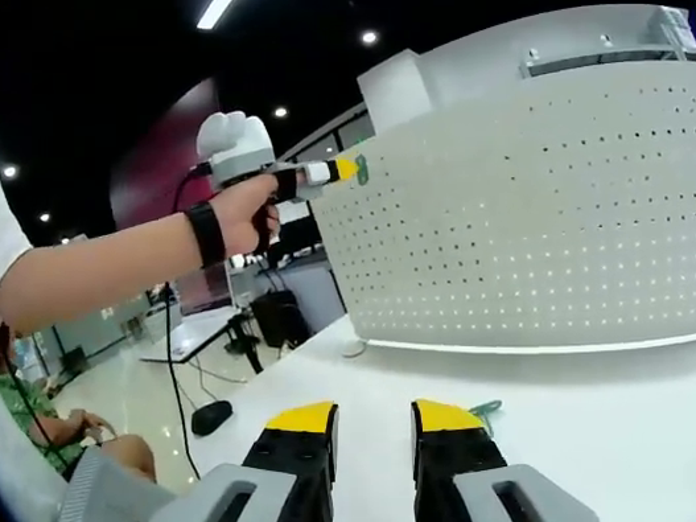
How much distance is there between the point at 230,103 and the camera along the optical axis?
9.627 ft

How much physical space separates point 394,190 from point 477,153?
0.142 metres

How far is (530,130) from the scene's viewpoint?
254 mm

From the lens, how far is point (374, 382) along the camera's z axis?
0.427 m

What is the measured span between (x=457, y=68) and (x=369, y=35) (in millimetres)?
959

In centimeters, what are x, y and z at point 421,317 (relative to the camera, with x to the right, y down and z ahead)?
(12.6, 9.7, 45.9)

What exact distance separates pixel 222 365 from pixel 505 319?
3.084 meters

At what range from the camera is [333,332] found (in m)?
0.697

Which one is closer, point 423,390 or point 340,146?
point 423,390

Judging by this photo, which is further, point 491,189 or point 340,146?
point 340,146

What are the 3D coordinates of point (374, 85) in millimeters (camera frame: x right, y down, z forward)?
(240, -1900, 2578)

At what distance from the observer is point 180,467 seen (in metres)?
1.246

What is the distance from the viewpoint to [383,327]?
52.7 centimetres

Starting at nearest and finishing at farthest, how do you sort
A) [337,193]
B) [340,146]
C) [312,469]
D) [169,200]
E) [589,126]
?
[312,469], [589,126], [337,193], [169,200], [340,146]

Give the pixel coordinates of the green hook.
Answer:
(362, 169)

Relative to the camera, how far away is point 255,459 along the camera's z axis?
0.066m

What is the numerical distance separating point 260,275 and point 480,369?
2.850 meters

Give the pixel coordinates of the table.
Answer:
[633,436]

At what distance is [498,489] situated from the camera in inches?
1.77
